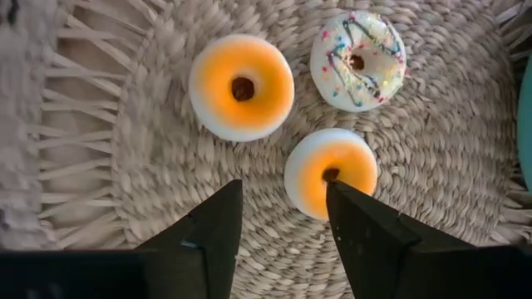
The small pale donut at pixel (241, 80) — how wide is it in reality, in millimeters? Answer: Close to 47 millimeters.
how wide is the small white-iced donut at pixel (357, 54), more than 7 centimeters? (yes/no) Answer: No
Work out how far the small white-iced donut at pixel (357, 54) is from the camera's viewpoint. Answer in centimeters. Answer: Close to 13.2 centimeters.
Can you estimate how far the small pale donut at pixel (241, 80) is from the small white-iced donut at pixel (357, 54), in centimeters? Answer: Close to 5.9 centimeters.
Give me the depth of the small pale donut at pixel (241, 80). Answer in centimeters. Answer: The depth is 12.5 centimeters.
